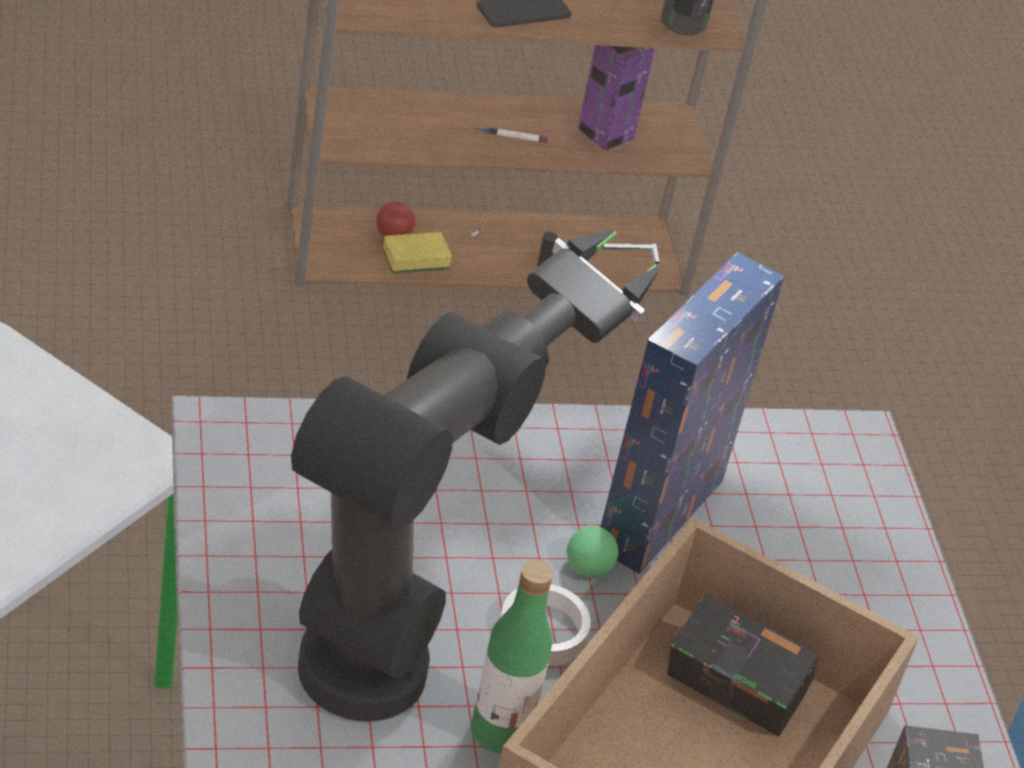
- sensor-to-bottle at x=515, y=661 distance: 215 cm
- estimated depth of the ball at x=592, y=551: 240 cm
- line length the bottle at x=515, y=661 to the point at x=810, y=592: 34 cm
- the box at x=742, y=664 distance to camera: 228 cm
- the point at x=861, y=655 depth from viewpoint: 232 cm
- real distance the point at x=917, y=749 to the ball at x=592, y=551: 46 cm
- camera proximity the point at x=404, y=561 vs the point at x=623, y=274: The point at x=404, y=561
